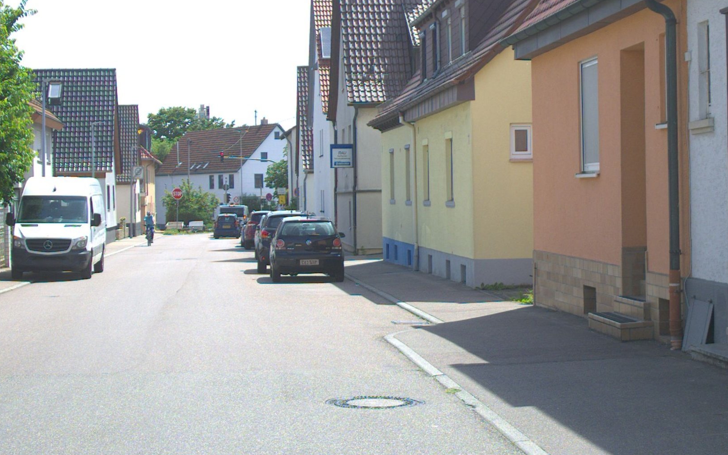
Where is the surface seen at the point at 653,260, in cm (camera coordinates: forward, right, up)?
(1740, 327, -37)

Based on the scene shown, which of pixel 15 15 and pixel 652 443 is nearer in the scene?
pixel 652 443

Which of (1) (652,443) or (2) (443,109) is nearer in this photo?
(1) (652,443)

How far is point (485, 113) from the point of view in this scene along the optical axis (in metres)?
28.0

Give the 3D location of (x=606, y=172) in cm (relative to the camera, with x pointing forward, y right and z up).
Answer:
(1903, 299, 67)

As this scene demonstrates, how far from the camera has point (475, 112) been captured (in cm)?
2907

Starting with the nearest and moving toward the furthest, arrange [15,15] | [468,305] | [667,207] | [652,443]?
[652,443]
[667,207]
[468,305]
[15,15]

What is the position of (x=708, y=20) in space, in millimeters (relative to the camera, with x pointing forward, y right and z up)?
(14724, 3286, 1965)

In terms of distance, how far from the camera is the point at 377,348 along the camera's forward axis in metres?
17.1

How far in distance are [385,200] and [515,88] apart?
23223 mm

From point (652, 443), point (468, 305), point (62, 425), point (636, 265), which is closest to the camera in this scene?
point (652, 443)

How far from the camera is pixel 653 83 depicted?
1739 centimetres

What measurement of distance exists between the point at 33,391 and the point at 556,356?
5.20 meters

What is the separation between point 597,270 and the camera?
1937 cm

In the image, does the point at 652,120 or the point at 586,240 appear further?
the point at 586,240

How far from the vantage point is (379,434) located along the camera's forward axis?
414 inches

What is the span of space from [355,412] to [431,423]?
0.82 meters

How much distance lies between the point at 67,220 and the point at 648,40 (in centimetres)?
2414

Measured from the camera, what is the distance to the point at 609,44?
60.8ft

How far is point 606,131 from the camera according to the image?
62.1ft

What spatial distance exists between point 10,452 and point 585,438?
372cm

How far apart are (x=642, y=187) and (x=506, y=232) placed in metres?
10.7

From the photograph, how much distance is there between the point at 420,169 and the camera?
38045 millimetres
